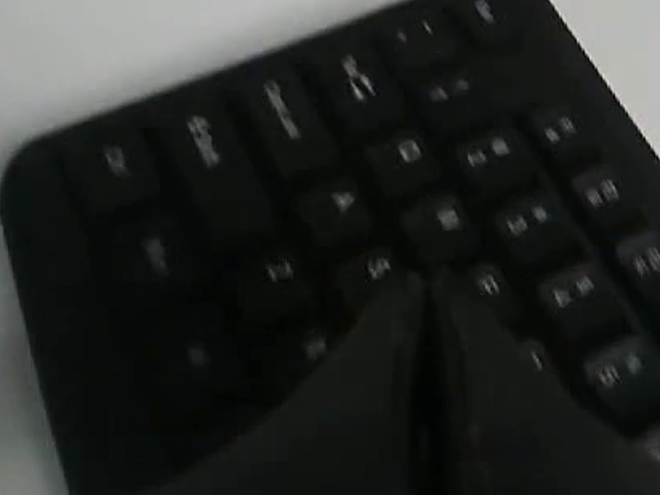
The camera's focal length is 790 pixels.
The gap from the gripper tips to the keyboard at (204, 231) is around 2.8 inches.
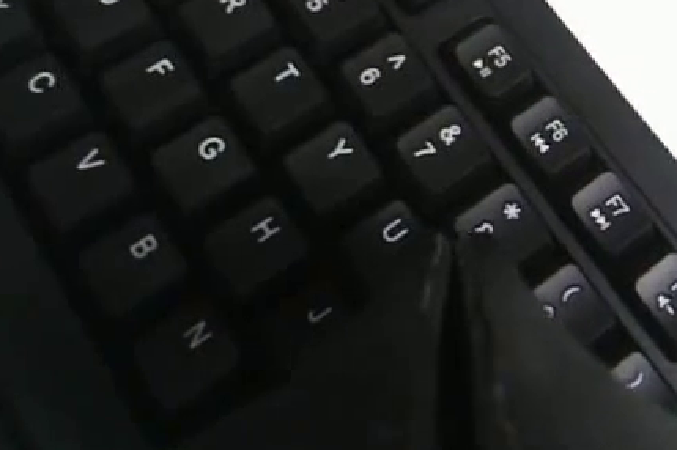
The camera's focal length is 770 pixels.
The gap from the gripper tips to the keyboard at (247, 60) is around 2.6 inches.
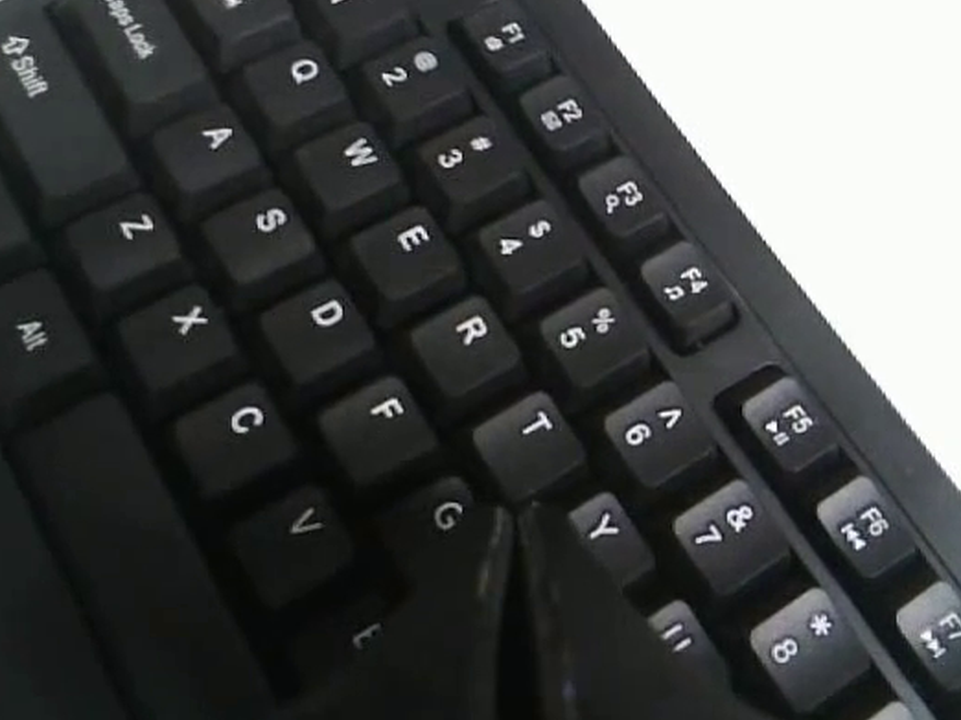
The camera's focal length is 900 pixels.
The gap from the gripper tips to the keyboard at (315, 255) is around 2.6 inches.
